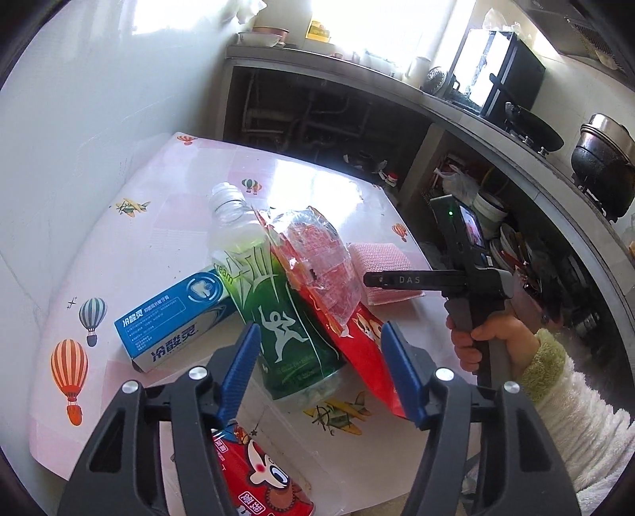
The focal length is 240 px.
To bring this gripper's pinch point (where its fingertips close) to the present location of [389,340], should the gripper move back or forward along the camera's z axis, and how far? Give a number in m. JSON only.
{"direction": "back", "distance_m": 0.025}

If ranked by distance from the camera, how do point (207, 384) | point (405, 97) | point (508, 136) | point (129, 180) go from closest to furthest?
point (207, 384) → point (129, 180) → point (508, 136) → point (405, 97)

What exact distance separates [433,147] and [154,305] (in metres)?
1.15

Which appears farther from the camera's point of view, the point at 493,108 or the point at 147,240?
the point at 493,108

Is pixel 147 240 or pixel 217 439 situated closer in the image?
pixel 217 439

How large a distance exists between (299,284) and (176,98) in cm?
69.8

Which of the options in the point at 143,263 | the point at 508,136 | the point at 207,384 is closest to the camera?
the point at 207,384

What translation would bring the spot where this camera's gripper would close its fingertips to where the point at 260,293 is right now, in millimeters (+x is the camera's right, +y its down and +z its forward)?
(-44, -14, 56)

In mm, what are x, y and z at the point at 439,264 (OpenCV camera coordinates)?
(641, -16, 1177)

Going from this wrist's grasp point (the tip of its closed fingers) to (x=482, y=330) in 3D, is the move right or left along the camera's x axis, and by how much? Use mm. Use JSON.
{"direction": "right", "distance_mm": 149}

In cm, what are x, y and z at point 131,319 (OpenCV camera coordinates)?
(-17.5, 4.8, 17.8)

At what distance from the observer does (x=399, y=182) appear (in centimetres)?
123.6

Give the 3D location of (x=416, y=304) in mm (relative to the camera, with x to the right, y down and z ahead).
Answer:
(144, 54, 335)

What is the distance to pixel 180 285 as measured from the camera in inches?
8.65

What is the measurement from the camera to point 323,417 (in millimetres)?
202

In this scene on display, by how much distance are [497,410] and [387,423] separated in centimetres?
18.9

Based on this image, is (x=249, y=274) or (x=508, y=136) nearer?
(x=249, y=274)

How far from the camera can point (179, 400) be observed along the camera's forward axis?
6.0cm

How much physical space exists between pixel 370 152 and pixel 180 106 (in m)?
1.16

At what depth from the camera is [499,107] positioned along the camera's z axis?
72.5cm

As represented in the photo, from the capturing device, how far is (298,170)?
20.47 inches

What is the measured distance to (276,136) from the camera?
4.703 ft

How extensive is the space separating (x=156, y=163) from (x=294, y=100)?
3.798 feet

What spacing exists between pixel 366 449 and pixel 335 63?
4.058 feet

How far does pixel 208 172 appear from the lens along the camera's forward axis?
1.400 ft

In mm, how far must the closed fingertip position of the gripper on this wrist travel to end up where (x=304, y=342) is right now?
49

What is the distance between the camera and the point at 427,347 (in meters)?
0.29
